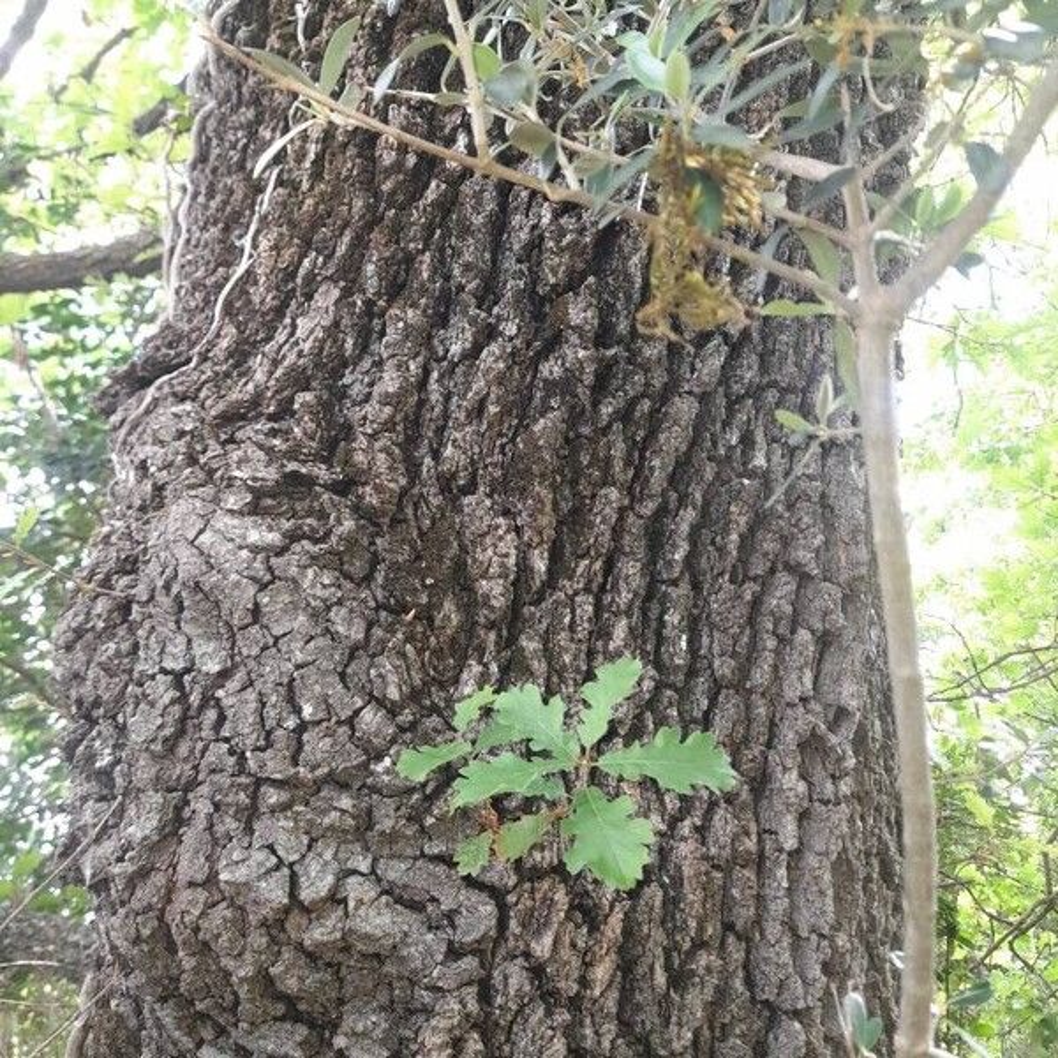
[request] What is the distance between the green oak leaf near 672,762 and the thin branch near 521,175, measured point to point in metres? Return JSON.
[reply] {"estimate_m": 0.304}
[request] What's the depth to the thin branch near 521,175 in metres? Return JSON.
[reply] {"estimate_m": 0.753}
[request] Report the point-to-point distance between pixel 824,727 and pixel 350,736. I need it in metres. Return JSON.
[reply] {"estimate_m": 0.291}
[request] Find the depth of the green oak leaf near 672,762. I need it in metres. Return JSON.
[reply] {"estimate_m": 0.828}
